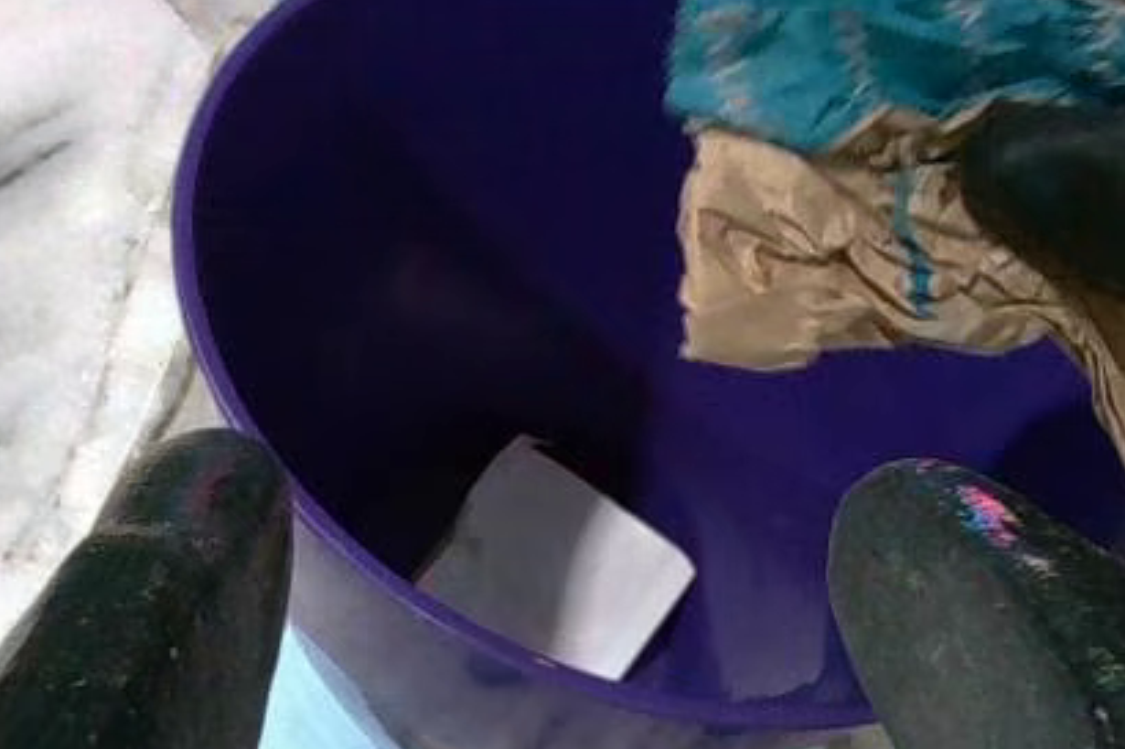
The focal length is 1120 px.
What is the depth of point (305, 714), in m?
0.511
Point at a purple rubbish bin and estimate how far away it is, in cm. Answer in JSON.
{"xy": [426, 212], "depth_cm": 44.5}
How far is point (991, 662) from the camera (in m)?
0.075
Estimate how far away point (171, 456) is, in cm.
9.7
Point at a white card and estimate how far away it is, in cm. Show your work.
Location: (547, 563)
Opposite edges: (465, 507), (651, 638)
Apparent size = √((651 − 465)² + (638 − 507)²) = 228 px
True size ≈ 11.5 cm
Distance = focal length × true size ÷ apparent size = 1120 × 11.5 ÷ 228 = 56.5 cm
